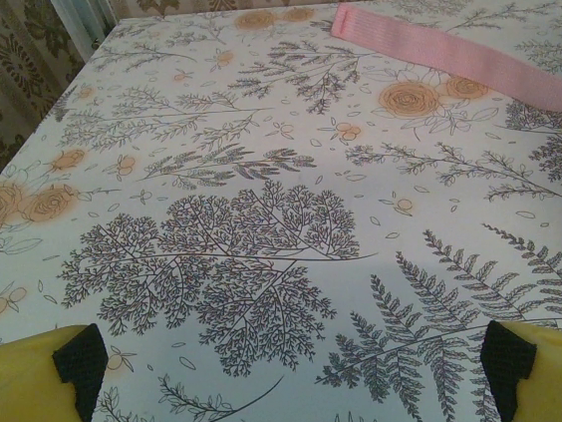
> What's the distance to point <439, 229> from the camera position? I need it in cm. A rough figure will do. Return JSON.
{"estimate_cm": 19}
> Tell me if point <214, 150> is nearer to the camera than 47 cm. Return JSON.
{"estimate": true}
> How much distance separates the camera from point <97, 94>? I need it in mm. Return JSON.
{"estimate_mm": 314}
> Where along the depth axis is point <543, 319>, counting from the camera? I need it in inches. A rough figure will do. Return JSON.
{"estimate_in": 6}
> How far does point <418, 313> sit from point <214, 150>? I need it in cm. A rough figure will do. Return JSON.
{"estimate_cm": 16}
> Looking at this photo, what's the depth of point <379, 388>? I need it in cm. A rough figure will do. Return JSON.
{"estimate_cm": 15}
